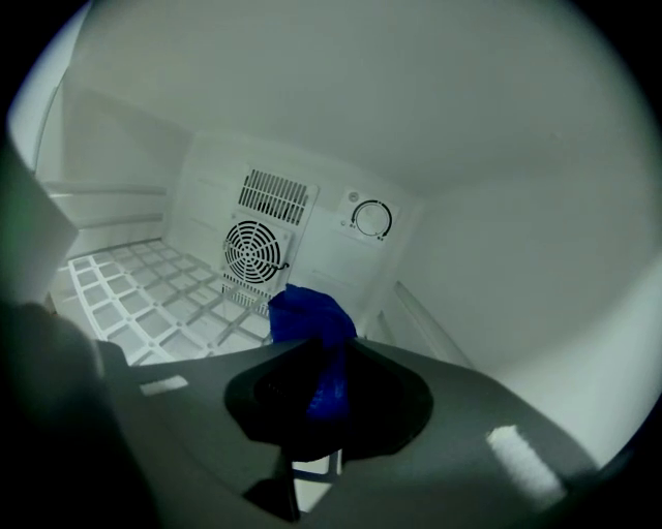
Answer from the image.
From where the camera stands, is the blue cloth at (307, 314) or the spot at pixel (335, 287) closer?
The blue cloth at (307, 314)

